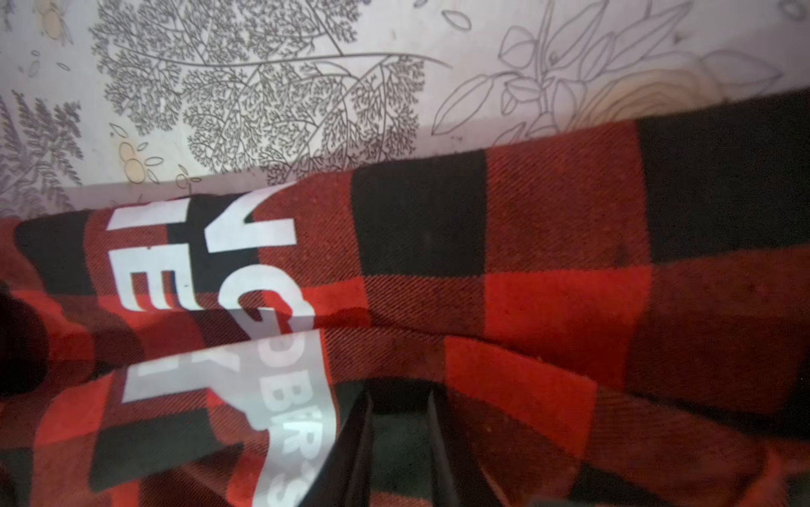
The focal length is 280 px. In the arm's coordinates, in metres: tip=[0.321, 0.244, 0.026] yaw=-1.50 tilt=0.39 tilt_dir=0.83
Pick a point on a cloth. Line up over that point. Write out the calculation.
Cloth: at (578, 277)
Spot straight below the gripper: (397, 409)
Offset right in the picture ≈ 0.047 m
Offset up in the picture ≈ 0.048 m
Picture right, in the arm's axes = (cos(yaw), sin(yaw)) = (cos(-1.50), sin(-1.50)) = (0.071, -0.997)
Picture up, in the arm's axes = (-sin(yaw), cos(yaw)) = (0.997, 0.071)
Move = offset right * picture right + offset up * picture up = 0.047 * (0.071, -0.997) + 0.048 * (0.997, 0.071) = (0.051, -0.043) m
New position = tip + move = (0.321, 0.244) + (0.051, -0.043) = (0.372, 0.201) m
Distance to move = sqrt(0.051^2 + (-0.043)^2) = 0.067 m
Lined up to begin with (within 0.02 m)? 0.067 >= 0.02, so no
